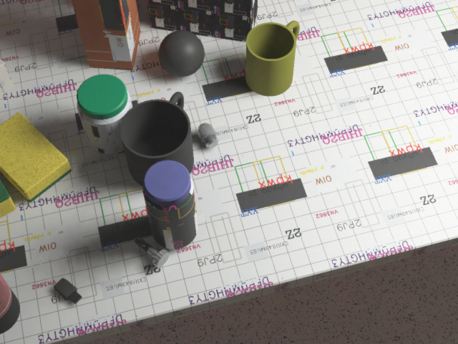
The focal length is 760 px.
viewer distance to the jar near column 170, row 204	87.7 centimetres
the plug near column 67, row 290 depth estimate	94.5 centimetres
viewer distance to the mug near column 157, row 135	106.6 centimetres
